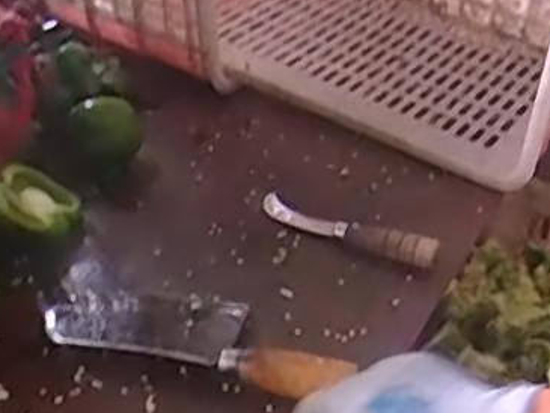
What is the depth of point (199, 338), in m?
0.67
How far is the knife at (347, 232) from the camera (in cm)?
78.1
